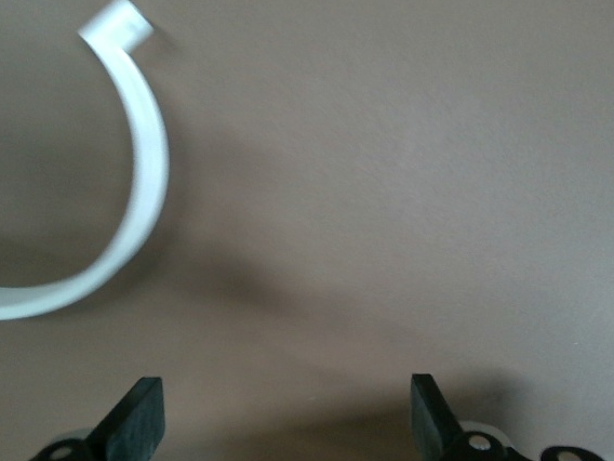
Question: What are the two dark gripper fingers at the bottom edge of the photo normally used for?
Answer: They are normally used for grasping and holding objects.

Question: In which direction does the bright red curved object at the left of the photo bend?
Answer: The curved object is white rather than red, and it bulges towards the right.

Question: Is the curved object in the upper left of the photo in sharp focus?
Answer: No, the curved object appears soft and slightly blurred.

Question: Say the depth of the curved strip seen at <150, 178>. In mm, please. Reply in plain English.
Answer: In camera coordinates, the curved strip seen at <150, 178> has a depth of 201 mm.

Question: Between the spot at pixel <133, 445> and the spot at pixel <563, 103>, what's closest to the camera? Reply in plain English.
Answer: Of the two, the spot at pixel <133, 445> and the spot at pixel <563, 103>, the one nearest the camera is the spot at pixel <133, 445>.

